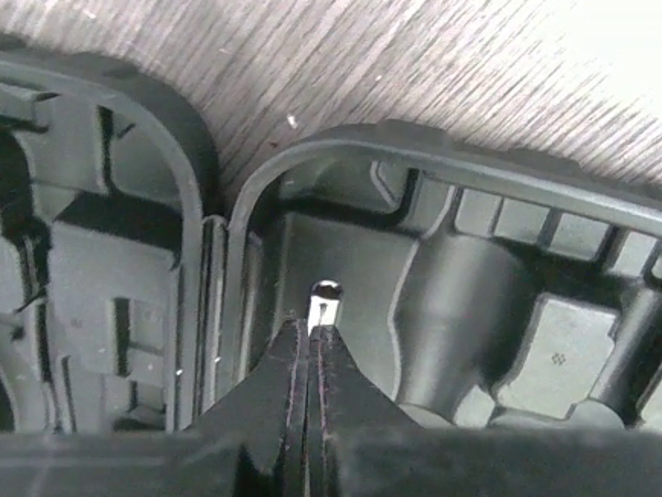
How much further from the lens than the point at <624, 75> is the point at <77, 195>?

~3.4 centimeters

What's the distance from my viewpoint to the point at <572, 75>?

~14.6 centimeters

What is the distance between the camera and the point at <603, 96>?

~14.7 centimeters

What distance separates the point at <563, 107> from the camera?

~14.9 centimeters

I'd like the distance from the camera to the point at <581, 316>.

~14.8 centimeters

Could you estimate how far the point at <511, 340> is from the camera?

~15.9 centimeters

how far between the point at <77, 195> and the point at <511, 340>

~13.2 centimeters

